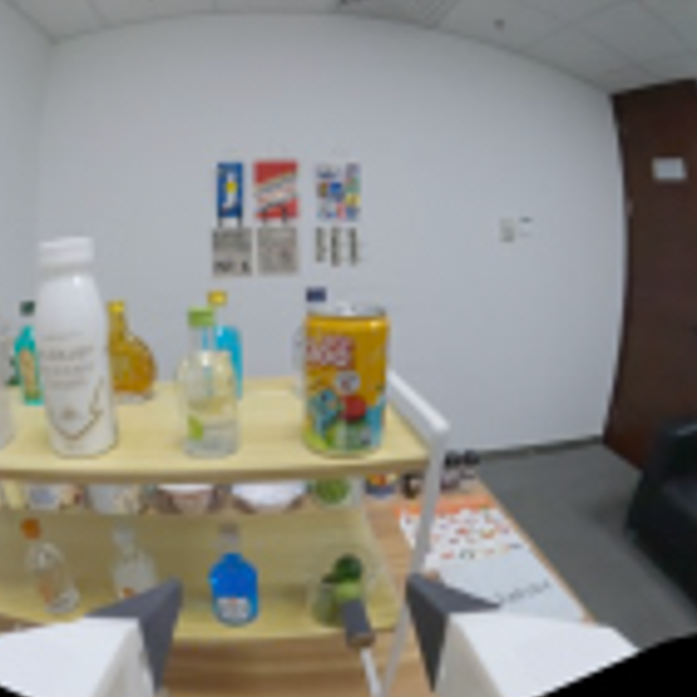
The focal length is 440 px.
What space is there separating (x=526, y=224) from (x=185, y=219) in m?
1.825

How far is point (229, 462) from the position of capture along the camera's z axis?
10.34 inches

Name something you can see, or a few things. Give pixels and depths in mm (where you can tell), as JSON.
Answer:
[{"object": "shelf", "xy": [150, 472], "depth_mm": 244}, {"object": "amber bottle", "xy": [126, 353], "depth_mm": 349}, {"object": "blue bottle", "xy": [234, 580], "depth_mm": 297}, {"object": "yellow can", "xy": [343, 378], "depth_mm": 262}, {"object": "small clear bottle", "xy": [210, 388]}, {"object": "white bottle", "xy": [71, 348], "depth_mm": 232}]

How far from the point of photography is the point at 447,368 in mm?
2324

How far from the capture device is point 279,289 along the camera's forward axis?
2.040 metres

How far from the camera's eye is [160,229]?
6.085 ft

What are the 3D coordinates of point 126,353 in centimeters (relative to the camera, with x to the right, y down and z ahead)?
(-19.7, 0.2, 34.9)

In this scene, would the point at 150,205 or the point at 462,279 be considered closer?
the point at 150,205

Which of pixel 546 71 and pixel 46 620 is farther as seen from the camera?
pixel 546 71

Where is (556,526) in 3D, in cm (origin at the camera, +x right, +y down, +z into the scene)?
(105.2, 83.4, 181.2)

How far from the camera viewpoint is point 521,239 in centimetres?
226.8

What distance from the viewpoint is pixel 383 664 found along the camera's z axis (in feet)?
1.378

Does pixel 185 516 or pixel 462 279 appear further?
pixel 462 279

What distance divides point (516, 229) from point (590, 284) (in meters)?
0.686

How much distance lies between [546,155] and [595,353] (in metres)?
1.295

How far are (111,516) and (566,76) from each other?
3.200 meters

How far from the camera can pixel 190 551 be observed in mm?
399

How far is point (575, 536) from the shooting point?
1718 mm
